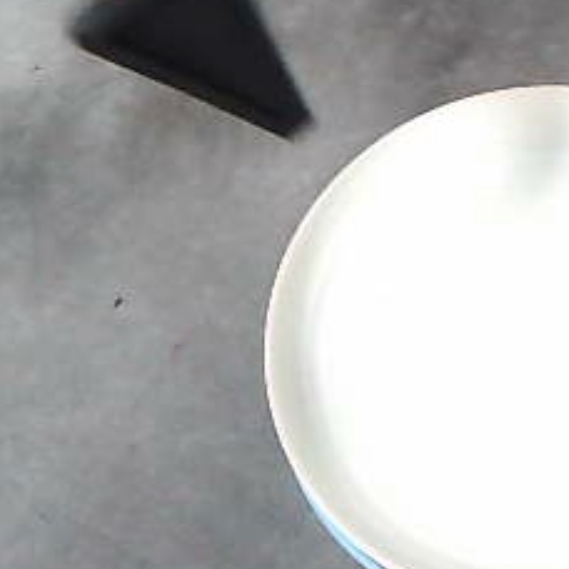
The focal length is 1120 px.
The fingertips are 11.4 inches off the work surface.
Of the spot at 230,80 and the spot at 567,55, the spot at 230,80 is higher.
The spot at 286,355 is 0.7 inches above the work surface.
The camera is 15.8 inches above the work surface.
